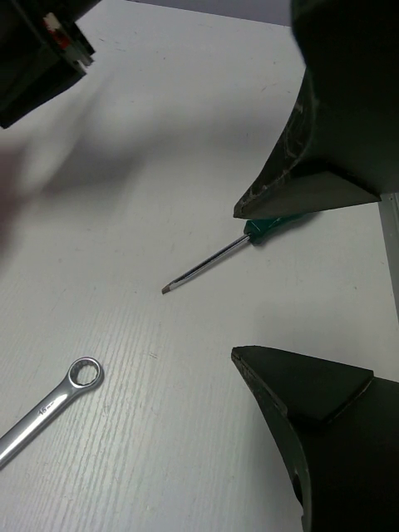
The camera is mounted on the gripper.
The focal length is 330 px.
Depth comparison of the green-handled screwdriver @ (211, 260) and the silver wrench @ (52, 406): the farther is the green-handled screwdriver.
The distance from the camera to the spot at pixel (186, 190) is 34.7 centimetres.
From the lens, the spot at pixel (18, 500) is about 19.7 centimetres away.
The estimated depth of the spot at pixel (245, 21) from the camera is 59.4 centimetres.
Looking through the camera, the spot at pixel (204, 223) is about 32.5 centimetres away.
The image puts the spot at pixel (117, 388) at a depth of 23.6 centimetres.
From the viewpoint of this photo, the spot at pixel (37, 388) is 23.1 centimetres away.
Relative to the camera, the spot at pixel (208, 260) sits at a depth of 29.7 centimetres.
